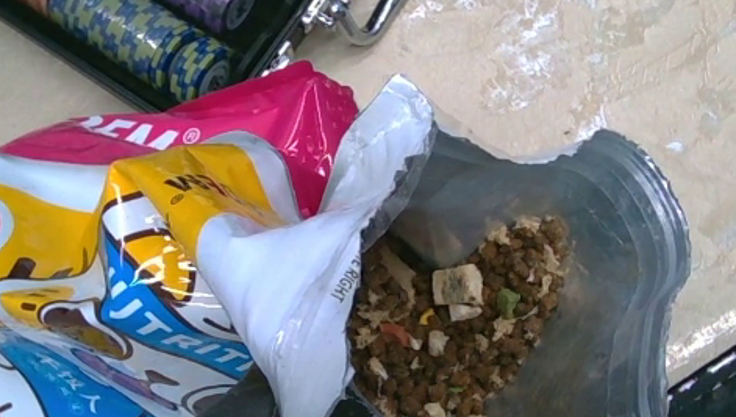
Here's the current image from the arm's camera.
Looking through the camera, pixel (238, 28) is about 14.8 inches away.
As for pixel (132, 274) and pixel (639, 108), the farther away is pixel (639, 108).
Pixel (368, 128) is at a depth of 6.5 inches.
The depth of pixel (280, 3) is 15.0 inches.
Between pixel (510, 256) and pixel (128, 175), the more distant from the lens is pixel (510, 256).
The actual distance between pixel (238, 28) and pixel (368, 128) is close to 9.3 inches.
